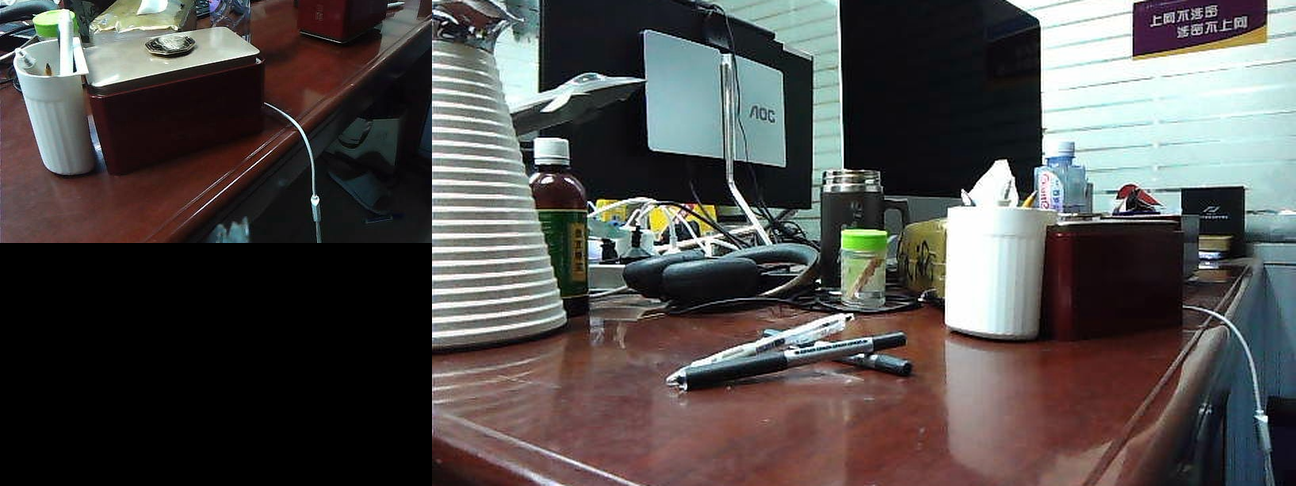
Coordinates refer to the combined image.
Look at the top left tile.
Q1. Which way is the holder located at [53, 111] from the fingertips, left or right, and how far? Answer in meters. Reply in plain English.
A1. The off-center distance of the holder located at [53, 111] from the gripper centerline is 0.158 meters to the left.

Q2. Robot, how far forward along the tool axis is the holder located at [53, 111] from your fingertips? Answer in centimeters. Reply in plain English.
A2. Along the gripper's pointing direction, the holder located at [53, 111] lies ahead of the fingertips by 17.5 centimeters.

